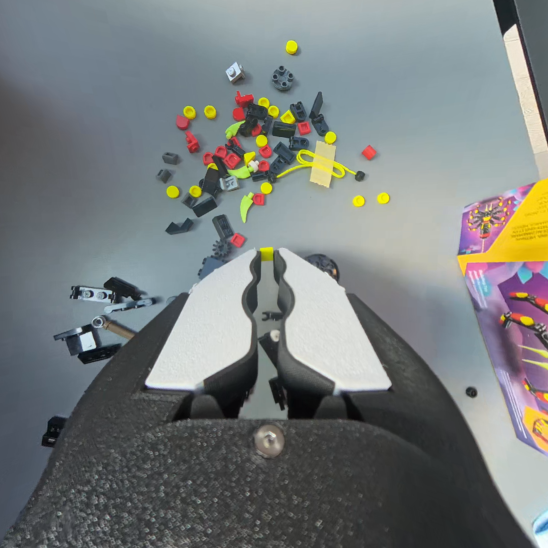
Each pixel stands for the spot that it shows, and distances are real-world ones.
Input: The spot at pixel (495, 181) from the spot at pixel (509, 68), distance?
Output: Around 97 mm.
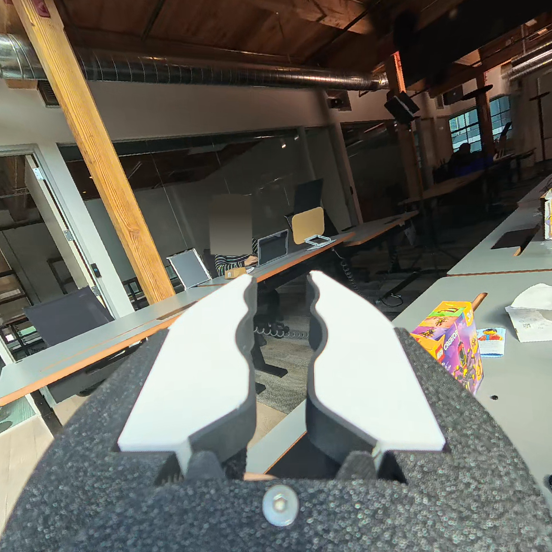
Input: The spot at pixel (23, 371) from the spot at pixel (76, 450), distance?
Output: Around 1859 mm.
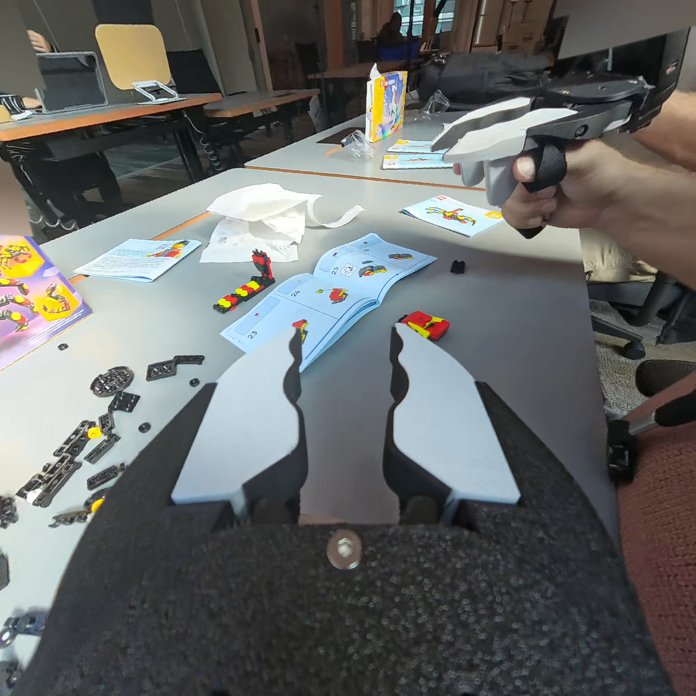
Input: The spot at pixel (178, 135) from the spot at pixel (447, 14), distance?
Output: Around 5135 mm.
